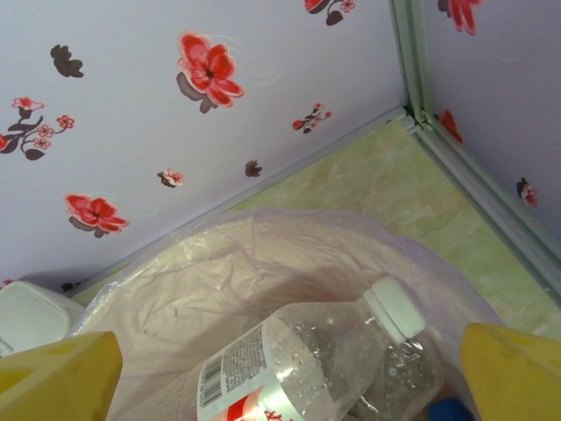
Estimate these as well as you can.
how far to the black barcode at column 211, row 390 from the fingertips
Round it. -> I'd put it at 0.11 m.
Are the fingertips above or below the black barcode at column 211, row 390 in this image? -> The fingertips appear above the black barcode at column 211, row 390 in the image.
